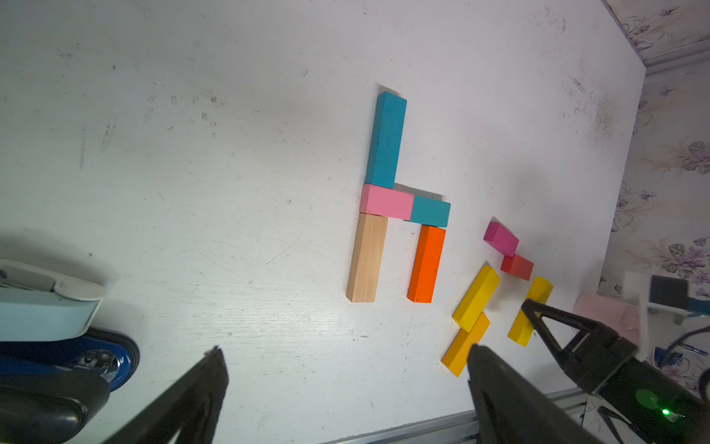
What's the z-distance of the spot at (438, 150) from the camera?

12.3 in.

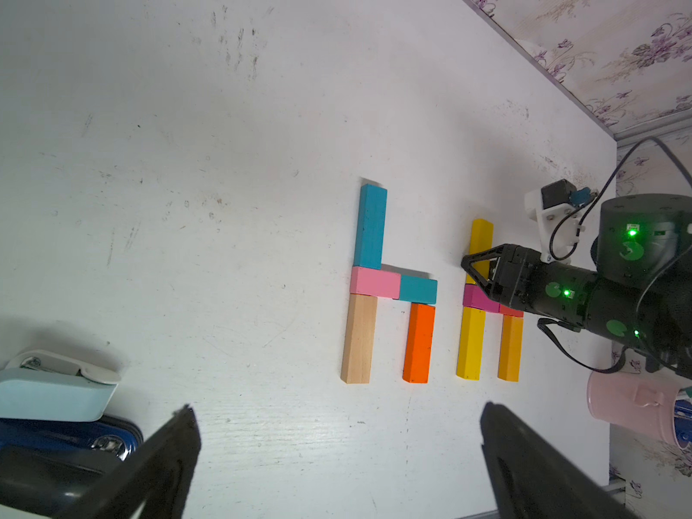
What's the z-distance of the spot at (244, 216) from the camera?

11.0 in.

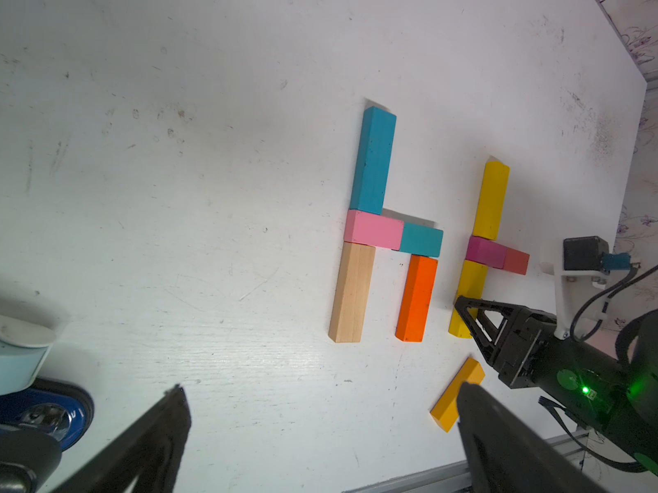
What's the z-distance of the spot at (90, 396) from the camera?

7.4 in.

